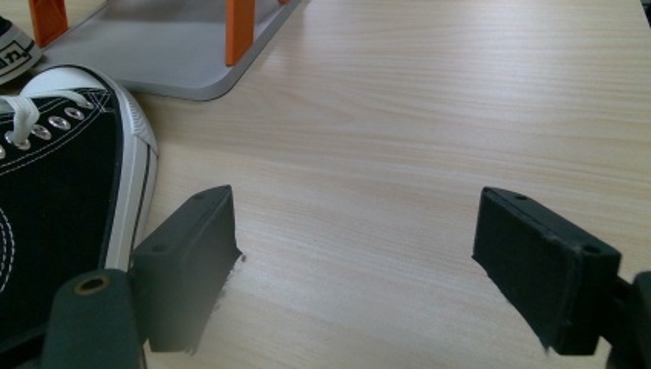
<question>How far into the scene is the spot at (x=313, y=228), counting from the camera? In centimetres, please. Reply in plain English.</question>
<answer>The spot at (x=313, y=228) sits about 18.5 centimetres away.</answer>
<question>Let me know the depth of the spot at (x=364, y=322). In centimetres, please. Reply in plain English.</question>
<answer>The spot at (x=364, y=322) sits about 15.4 centimetres away.</answer>
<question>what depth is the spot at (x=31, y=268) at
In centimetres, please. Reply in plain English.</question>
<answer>It's about 12.8 centimetres away.</answer>
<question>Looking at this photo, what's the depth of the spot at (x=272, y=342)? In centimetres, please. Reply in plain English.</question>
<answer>About 15.3 centimetres from the camera.</answer>
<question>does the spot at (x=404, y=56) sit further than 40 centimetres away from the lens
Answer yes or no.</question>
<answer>No.</answer>
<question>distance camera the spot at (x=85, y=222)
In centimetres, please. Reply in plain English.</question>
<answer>Estimated at 15.7 centimetres.</answer>
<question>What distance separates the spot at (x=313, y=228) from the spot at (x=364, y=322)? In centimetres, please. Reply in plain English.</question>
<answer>The distance is about 5.6 centimetres.</answer>
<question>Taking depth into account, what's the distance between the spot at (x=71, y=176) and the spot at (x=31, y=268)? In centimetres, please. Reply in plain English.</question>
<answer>Roughly 5.3 centimetres in a straight line.</answer>
